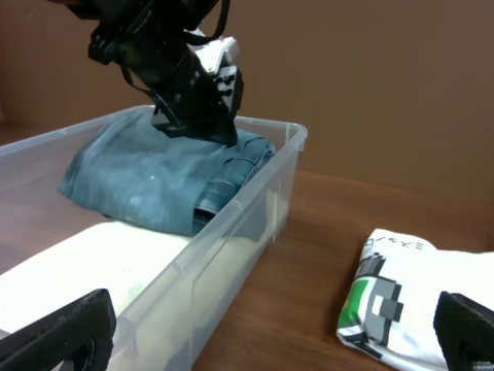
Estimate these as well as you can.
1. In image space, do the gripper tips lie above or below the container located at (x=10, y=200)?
below
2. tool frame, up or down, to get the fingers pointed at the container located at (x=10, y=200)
down
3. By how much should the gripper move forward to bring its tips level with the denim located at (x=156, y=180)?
10.4 in
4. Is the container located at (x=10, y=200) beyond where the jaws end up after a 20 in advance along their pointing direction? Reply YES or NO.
NO
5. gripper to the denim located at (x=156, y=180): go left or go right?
left
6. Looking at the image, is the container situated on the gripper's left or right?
left
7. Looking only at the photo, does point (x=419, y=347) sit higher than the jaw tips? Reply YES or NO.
NO
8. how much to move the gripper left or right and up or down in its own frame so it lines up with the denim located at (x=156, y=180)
left: 5.6 in, down: 3.1 in
